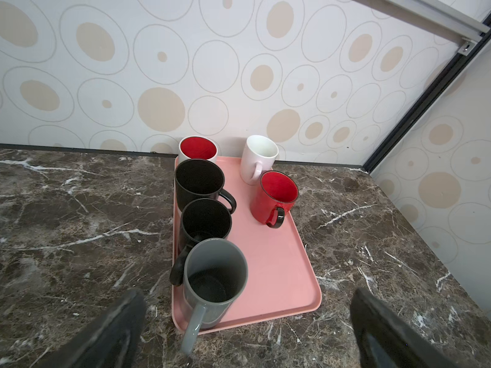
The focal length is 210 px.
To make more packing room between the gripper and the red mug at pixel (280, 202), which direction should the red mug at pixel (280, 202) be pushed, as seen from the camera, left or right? Right
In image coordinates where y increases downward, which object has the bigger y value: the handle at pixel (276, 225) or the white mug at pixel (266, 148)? The handle
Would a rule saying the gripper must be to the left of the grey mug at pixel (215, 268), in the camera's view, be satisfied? No
